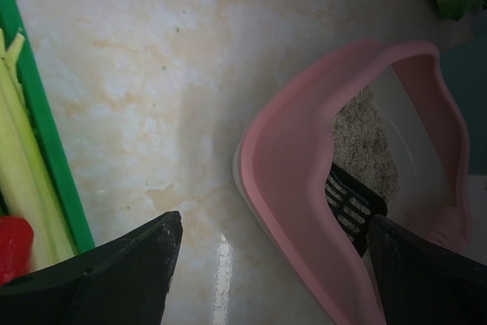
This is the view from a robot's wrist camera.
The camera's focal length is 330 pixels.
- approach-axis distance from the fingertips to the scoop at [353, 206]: 19 cm
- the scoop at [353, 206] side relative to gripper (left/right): right
